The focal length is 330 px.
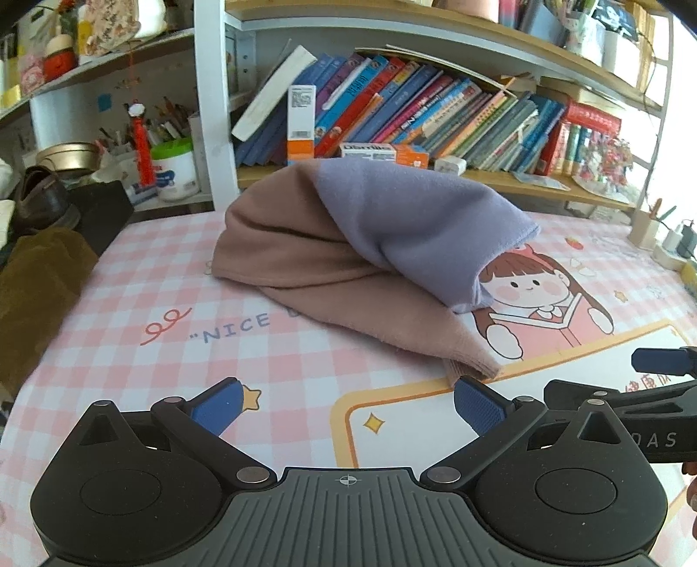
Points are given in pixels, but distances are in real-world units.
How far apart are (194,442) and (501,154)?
2.226ft

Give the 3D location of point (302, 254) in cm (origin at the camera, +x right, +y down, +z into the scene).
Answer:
(-4.6, -4.5, 31.6)

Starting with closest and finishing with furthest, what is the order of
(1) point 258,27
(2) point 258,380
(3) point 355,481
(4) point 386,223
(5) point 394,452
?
(3) point 355,481 → (5) point 394,452 → (2) point 258,380 → (4) point 386,223 → (1) point 258,27

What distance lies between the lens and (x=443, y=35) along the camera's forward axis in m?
0.42

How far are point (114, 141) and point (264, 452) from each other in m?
0.72

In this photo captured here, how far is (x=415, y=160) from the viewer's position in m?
0.50

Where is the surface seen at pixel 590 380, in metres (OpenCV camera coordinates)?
(0.232, 0.077, 0.244)

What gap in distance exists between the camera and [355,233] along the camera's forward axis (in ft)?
0.96

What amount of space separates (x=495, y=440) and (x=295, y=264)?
0.894 ft

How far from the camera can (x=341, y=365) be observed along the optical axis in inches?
10.25

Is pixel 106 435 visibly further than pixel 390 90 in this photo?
No

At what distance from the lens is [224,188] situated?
45.6 cm

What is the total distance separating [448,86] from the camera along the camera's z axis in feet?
1.49

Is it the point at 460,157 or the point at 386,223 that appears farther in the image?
the point at 460,157

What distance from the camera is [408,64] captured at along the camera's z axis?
1.437ft

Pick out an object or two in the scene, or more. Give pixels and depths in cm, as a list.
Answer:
- green lid [171,150]: 45.6 cm
- pink checked desk mat [131,305]: 30.2 cm
- garment [349,244]: 31.9 cm

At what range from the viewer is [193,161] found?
0.48 meters

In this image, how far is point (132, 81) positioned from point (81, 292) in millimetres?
577
